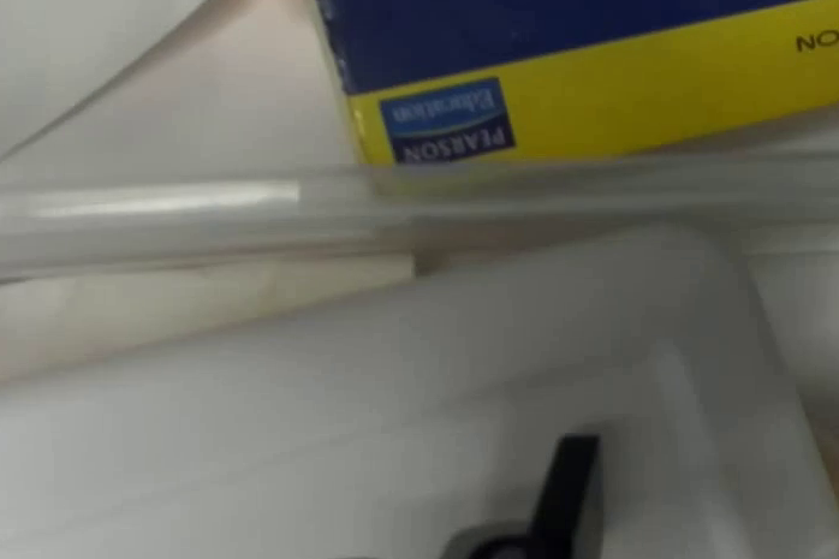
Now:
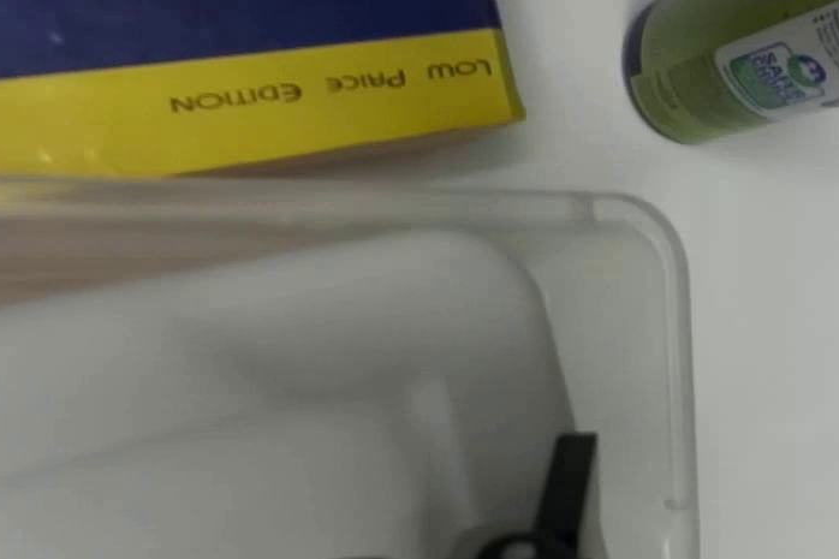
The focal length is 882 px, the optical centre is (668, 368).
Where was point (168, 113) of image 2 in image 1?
[794, 53]
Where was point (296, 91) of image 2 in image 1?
out of view
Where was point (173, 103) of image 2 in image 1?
[799, 42]
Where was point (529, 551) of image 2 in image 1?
on the gripper
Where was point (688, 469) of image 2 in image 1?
out of view
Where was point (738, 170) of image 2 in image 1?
out of view
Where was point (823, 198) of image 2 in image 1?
out of view
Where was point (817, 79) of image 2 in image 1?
out of view
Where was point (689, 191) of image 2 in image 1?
out of view
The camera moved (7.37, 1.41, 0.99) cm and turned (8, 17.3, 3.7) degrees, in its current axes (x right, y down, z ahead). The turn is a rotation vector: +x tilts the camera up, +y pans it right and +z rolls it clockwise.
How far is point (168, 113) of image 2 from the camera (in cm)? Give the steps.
In image 1: (794, 53)
Lens distortion: small
Without the rotation = (794, 53) rotated by (-8, -17.3, -3.7) degrees = (510, 187)
Parallax in x = 510 - 168 = 342 px
Pixels from centre = 510 - 668 = -158 px
Depth = (focal length × move right - pixels from centre × move ahead) / parallax = (882 × 7.37 - (-158) × 0.99) / 342 = (6500.34 - (-156.42)) / 342 = 6656.76 / 342 = 19.5 cm
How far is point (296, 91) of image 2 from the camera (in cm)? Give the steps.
In image 1: out of view, so can't triangulate
Estimated depth ≈ 20.9 cm
